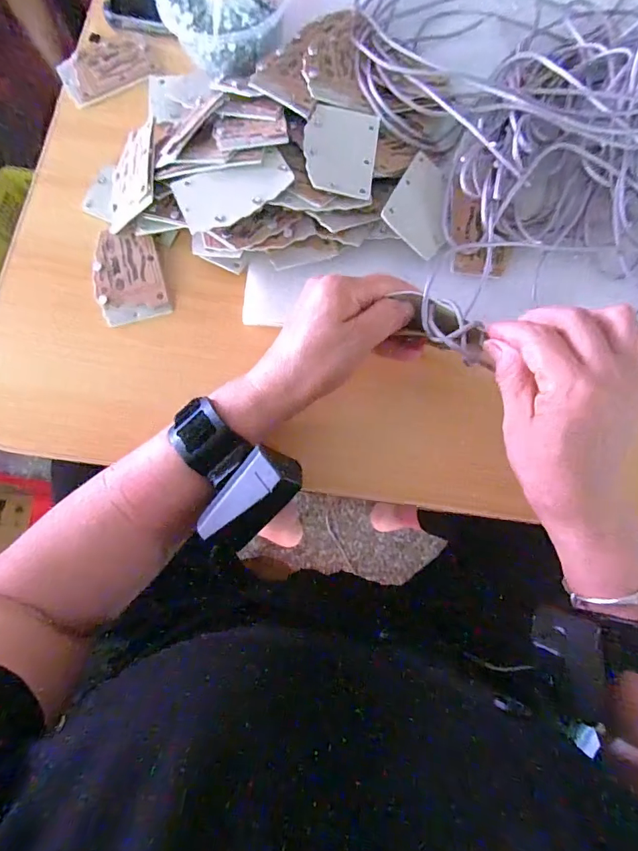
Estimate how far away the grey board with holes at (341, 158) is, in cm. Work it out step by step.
Endpoints: (341, 108), (341, 196)
True span: about 6.7 cm
Apparent span = 196 - 108 = 88 px
Focal length: about 450 px
Depth = focal length * true span / apparent span = 450 * 6.7 / 88 = 34.3 cm
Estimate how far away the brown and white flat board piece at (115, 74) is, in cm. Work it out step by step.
Endpoints: (63, 87), (154, 44)
True span: about 9.3 cm
Apparent span = sqrt((154 - 63)^2 + (87 - 44)^2) = 101 px
Depth = focal length * true span / apparent span = 450 * 9.3 / 101 = 41.4 cm
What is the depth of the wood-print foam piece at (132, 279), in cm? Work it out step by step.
Endpoints: (106, 230), (130, 324)
True span: about 7.8 cm
Apparent span = sqrt((130 - 106)^2 + (324 - 230)^2) = 97 px
Depth = focal length * true span / apparent span = 450 * 7.8 / 97 = 36.2 cm
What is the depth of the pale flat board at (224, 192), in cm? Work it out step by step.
Endpoints: (180, 210), (293, 173)
True span: about 8.7 cm
Apparent span = sqrt((293 - 180)^2 + (210 - 173)^2) = 119 px
Depth = focal length * true span / apparent span = 450 * 8.7 / 119 = 32.9 cm
